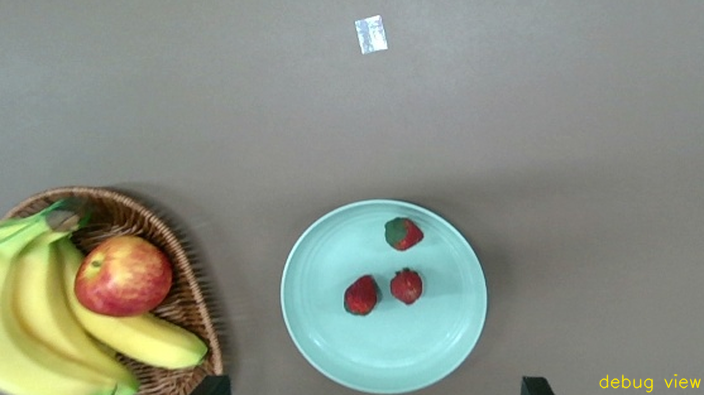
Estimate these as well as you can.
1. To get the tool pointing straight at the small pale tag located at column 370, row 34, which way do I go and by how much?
left: 2.4 cm, then up: 18.9 cm
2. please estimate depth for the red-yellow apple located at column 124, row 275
~42.5 cm
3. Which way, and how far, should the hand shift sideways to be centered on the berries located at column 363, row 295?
left: 3.3 cm
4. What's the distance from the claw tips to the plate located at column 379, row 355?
~35.2 cm
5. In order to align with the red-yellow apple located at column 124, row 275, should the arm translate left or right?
left
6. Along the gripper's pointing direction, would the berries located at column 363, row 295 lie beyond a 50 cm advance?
no
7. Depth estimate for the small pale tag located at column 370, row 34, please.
~44.3 cm
